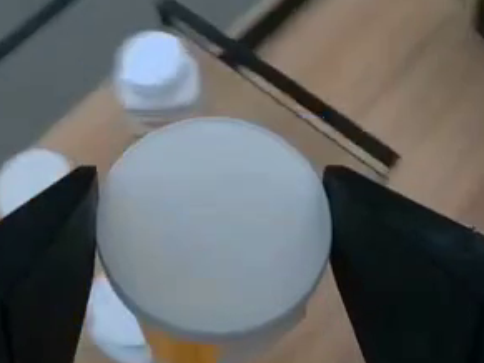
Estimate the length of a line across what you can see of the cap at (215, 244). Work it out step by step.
True span ≈ 4.3 cm
Endpoints: (203, 119), (224, 338)
Span in the image = √((224 - 203)² + (338 - 119)²) = 220 px
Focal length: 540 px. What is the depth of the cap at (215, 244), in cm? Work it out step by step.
Distance = focal length · true span / span in the image = 540 · 4.3 / 220 = 10.6 cm
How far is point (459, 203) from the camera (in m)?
0.47
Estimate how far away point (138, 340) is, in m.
0.23
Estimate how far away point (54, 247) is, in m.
0.07
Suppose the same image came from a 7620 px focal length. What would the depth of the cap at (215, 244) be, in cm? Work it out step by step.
Distance = focal length · true span / span in the image = 7620 · 4.3 / 220 = 148.9 cm
